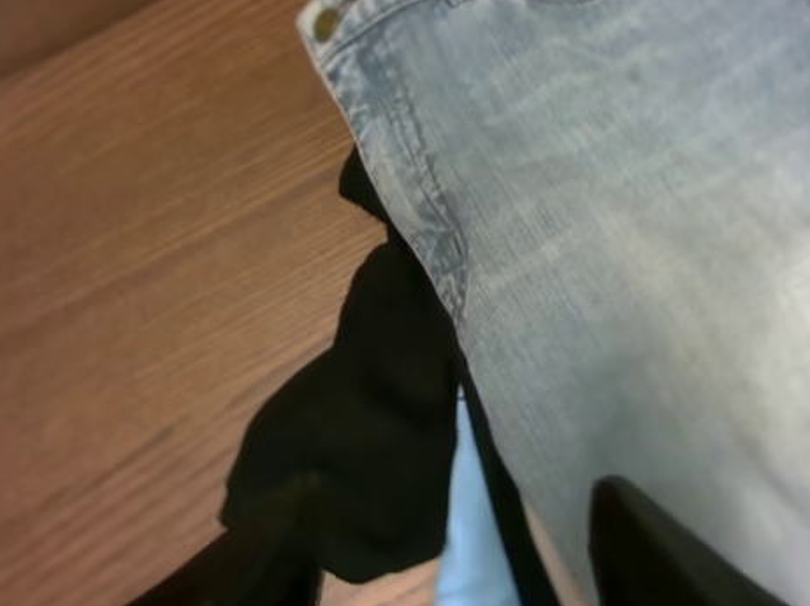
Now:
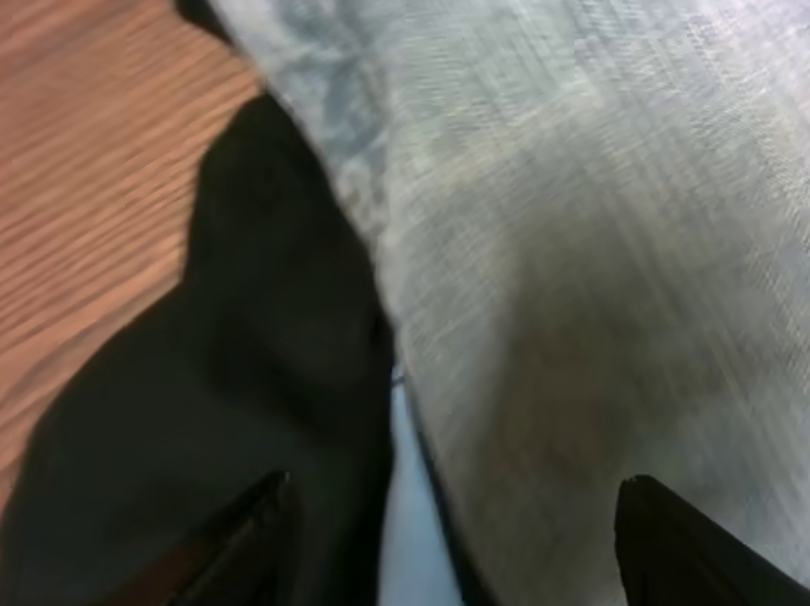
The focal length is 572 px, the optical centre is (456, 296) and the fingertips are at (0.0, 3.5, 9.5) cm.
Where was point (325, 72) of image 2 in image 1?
[436, 236]
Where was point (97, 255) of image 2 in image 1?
[285, 326]
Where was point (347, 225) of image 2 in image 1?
[441, 307]
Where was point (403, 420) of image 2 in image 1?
[463, 420]
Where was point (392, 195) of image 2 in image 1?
[466, 292]
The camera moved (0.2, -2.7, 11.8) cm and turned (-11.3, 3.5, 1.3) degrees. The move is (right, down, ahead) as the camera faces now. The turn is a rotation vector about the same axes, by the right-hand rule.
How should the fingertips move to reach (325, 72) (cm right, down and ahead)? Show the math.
Match in image 1: (436, 236)
Lens distortion: small
Corrected for the turn = (436, 236) rotated by (11.3, -3.5, -1.3) degrees = (396, 118)
Shift in x = 396 − 325 = 71 px
Pixels from centre = 396 − 456 = -60 px
Depth = (focal length × move right − pixels from centre × move ahead) ÷ shift = (572 × 0.2 − (-60) × 11.8) ÷ 71 = (114.4 − (-708)) ÷ 71 = 822.4 ÷ 71 = 11.6 cm
Right of the camera = (x − centre x) × depth ÷ focal length = (325 − 456) × 11.6 ÷ 572 = -2.7 cm
Down from the camera = (y − centre y) × depth ÷ focal length = (72 − 296) × 11.6 ÷ 572 = -4.5 cm
From the fingertips = (right, down, depth) − fingertips = (-2.7, -4.5, 11.6) − (0.0, 3.5, 9.5) = (-2.7, -8.0, 2.1) cm
Would closing now pinch that exact spot? no
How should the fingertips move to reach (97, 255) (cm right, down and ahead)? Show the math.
Match in image 1: (285, 326)
Lens distortion: small
Corrected for the turn = (285, 326) rotated by (11.3, -3.5, -1.3) degrees = (244, 216)
Shift in x = 244 − 97 = 147 px
Pixels from centre = 244 − 456 = -212 px
Depth = (focal length × move right − pixels from centre × move ahead) ÷ shift = (572 × 0.2 − (-212) × 11.8) ÷ 147 = (114.4 − (-2501.6)) ÷ 147 = 2616 ÷ 147 = 17.8 cm
Right of the camera = (x − centre x) × depth ÷ focal length = (97 − 456) × 17.8 ÷ 572 = -11.2 cm
Down from the camera = (y − centre y) × depth ÷ focal length = (255 − 296) × 17.8 ÷ 572 = -1.3 cm
From the fingertips = (right, down, depth) − fingertips = (-11.2, -1.3, 17.8) − (0.0, 3.5, 9.5) = (-11.2, -4.8, 8.3) cm
Would closing now pinch that exact spot? no
